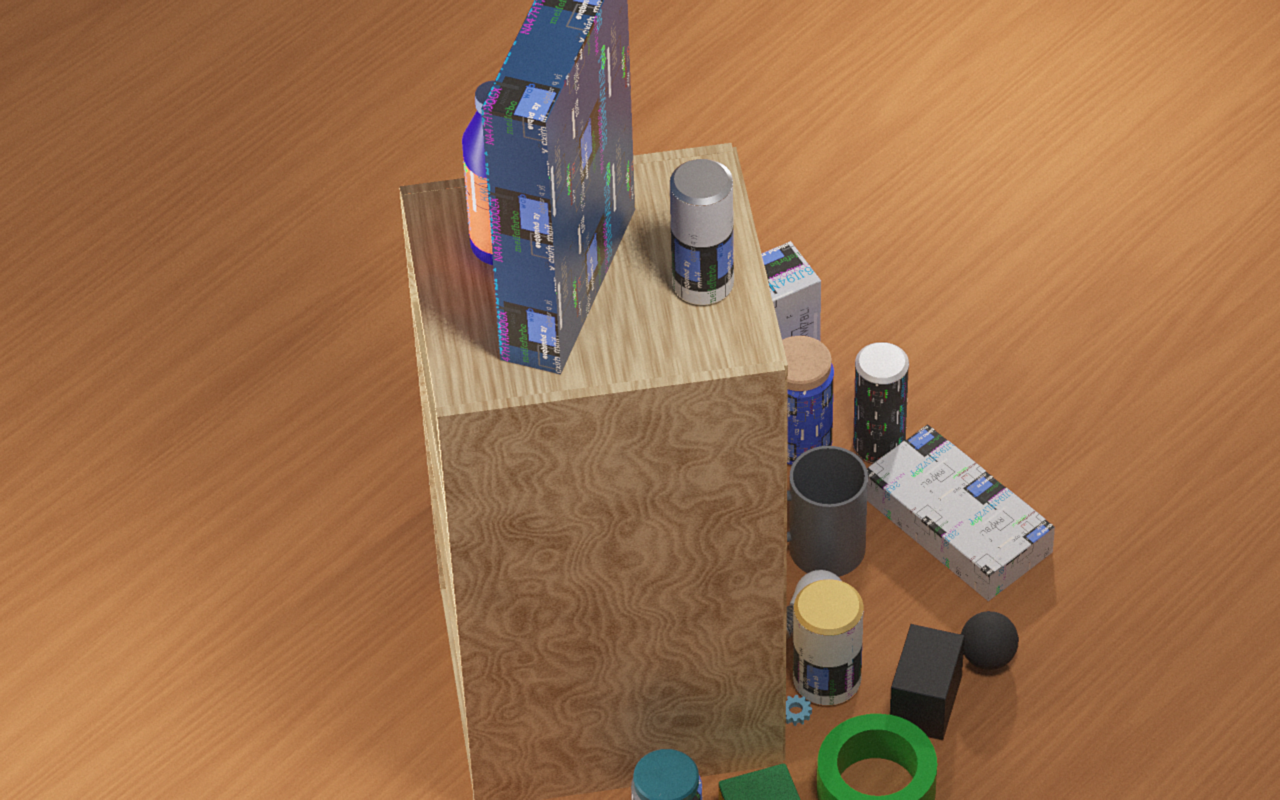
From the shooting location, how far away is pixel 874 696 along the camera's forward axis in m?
3.953

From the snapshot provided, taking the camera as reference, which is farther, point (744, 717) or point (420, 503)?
point (420, 503)

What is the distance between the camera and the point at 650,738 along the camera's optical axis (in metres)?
3.837

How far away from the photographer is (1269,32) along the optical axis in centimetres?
451.6

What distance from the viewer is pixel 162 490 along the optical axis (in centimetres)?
413.8

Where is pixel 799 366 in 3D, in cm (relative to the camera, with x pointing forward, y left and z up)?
(404.9, -15.8, 3.3)

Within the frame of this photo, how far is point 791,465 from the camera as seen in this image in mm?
4139

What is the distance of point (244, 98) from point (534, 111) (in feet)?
4.300

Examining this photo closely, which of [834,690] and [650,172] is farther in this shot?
[834,690]

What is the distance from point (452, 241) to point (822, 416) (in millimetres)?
647

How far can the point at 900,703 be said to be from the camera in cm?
389.1

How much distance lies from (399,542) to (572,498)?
1.890 ft

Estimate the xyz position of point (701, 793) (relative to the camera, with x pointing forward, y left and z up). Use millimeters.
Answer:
(3792, -57, -364)

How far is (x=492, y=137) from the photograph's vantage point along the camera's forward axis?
10.685 feet

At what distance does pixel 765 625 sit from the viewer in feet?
12.235

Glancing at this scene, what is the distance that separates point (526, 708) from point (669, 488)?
0.325 meters

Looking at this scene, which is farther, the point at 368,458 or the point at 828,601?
the point at 368,458

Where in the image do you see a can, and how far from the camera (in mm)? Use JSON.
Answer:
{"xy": [827, 642], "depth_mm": 3864}

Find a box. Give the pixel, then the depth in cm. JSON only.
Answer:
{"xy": [558, 173], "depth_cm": 329.6}
